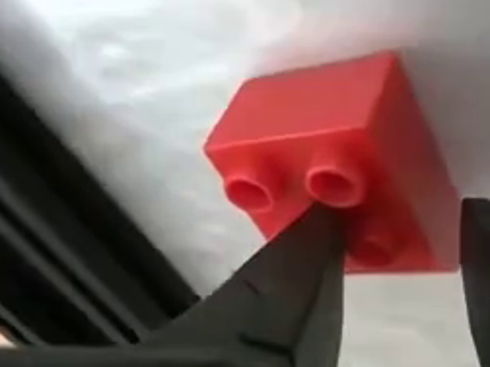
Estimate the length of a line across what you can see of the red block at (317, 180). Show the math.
True span ~ 3.9 cm
Edges: (228, 198), (441, 156)
Span in pixels = sqrt((441 - 228)**2 + (198 - 156)**2) = 217 px
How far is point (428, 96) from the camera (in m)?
0.109
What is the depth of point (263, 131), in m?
0.102
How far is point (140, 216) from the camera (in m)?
0.160
